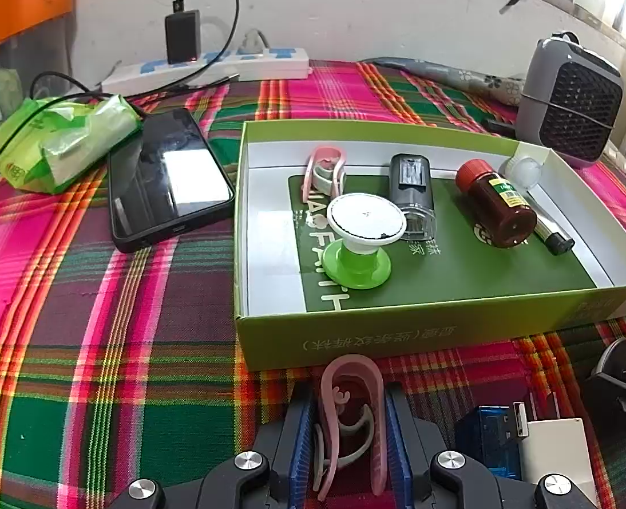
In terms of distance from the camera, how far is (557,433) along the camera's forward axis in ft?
0.31

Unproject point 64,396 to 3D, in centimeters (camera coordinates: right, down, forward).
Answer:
(-10.9, 5.5, 11.5)

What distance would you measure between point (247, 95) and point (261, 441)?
1.101ft

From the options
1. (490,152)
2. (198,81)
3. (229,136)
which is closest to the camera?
(490,152)

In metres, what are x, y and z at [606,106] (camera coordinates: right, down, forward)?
(0.291, -0.168, 0.244)

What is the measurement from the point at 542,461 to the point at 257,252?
0.15 metres

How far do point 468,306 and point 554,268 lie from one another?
11.7 centimetres

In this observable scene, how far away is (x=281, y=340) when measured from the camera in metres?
0.11

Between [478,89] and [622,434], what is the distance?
0.45 meters

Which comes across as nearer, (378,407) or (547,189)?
(378,407)

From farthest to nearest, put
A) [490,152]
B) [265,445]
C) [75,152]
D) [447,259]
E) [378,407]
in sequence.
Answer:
[490,152]
[75,152]
[447,259]
[378,407]
[265,445]

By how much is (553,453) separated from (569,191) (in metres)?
0.21

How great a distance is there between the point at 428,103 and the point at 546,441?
0.37 m

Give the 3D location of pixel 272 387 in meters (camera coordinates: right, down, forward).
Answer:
(-0.016, 0.050, 0.126)

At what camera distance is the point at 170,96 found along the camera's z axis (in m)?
0.34

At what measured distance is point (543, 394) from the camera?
0.12m

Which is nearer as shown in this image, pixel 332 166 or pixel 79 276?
pixel 79 276

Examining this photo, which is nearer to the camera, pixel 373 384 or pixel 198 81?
pixel 373 384

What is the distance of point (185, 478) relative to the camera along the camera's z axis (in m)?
0.10

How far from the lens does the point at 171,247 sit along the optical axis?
0.578 ft

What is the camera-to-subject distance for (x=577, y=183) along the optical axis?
210 millimetres

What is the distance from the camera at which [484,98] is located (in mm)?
424

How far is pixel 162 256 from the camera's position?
0.17 meters
